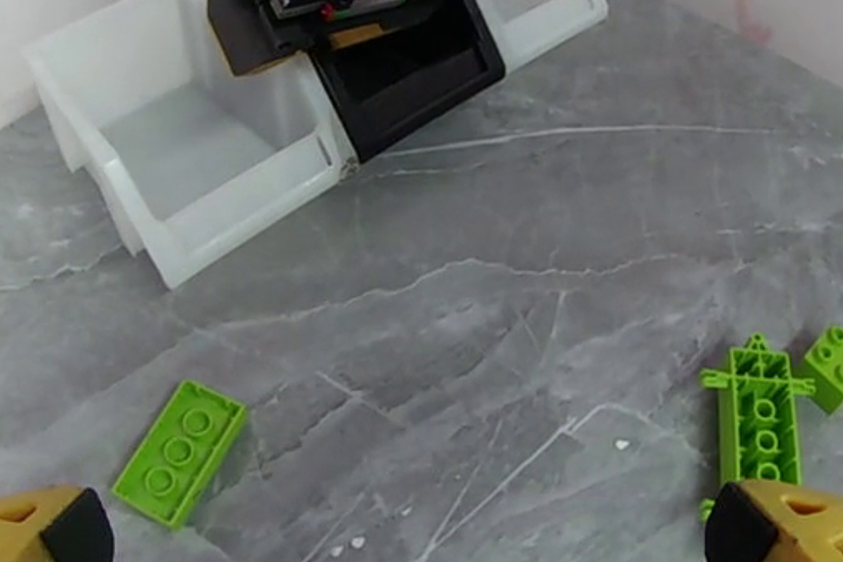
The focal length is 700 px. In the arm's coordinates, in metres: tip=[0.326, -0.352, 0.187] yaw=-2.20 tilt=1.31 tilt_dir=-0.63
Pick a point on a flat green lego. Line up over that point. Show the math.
Flat green lego: pixel (180, 453)
Going straight down, the gripper lands: below the image
Error right in the image ≈ -0.098 m
Error up in the image ≈ 0.089 m
Image right, in the arm's axes = (cos(yaw), sin(yaw)) = (cos(-2.20), sin(-2.20)) = (-0.589, -0.808)
Image up, in the arm's axes = (-sin(yaw), cos(yaw)) = (0.808, -0.589)
Move = error right × image right + error up × image up = -0.098 × (-0.589, -0.808) + 0.089 × (0.808, -0.589) = (0.130, 0.027) m
Target = tip + move = (0.326, -0.352) + (0.130, 0.027) = (0.456, -0.325) m
Distance to move = √(0.130² + 0.027²) = 0.133 m
Lined up already (within 0.02 m)? 0.133 ≥ 0.02, so no
